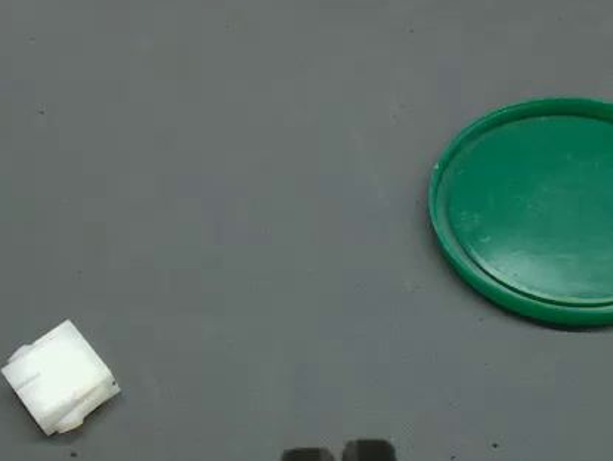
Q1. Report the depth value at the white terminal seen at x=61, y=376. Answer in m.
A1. About 0.251 meters.

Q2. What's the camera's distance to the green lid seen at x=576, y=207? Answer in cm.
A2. Its depth is about 27.9 centimeters.

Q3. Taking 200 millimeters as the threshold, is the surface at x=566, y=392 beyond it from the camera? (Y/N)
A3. Y

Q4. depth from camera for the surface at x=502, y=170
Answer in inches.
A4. 11.5 inches, roughly.

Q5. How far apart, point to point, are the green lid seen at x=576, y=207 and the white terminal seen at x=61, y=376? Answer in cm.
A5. Straight line: 16.2 centimeters.

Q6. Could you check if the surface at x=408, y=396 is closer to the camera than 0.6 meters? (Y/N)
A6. Y

